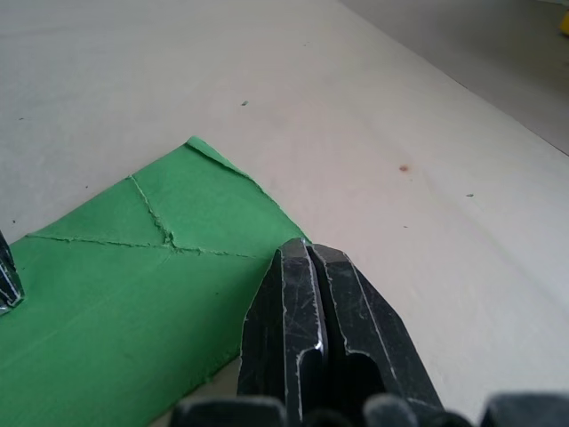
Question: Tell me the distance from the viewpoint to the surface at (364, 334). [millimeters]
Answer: 62 millimeters.

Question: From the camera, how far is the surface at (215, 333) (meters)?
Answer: 0.091 meters.

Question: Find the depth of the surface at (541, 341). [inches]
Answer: 3.6 inches.

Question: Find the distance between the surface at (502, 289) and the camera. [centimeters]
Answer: 10.1 centimeters.

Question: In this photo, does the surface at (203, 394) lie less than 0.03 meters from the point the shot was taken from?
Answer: No.

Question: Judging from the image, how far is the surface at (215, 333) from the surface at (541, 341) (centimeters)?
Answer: 8.6 centimeters.

